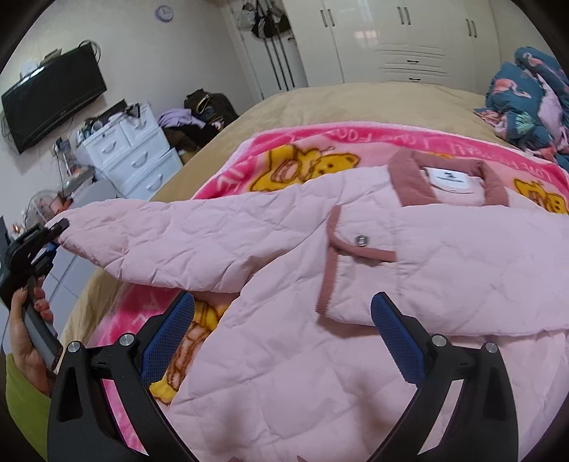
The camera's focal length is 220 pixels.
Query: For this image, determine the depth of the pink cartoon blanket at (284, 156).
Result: The depth is 0.468 meters.
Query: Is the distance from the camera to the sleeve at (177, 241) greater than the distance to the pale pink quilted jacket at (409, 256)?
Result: yes
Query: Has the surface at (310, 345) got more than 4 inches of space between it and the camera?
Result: yes
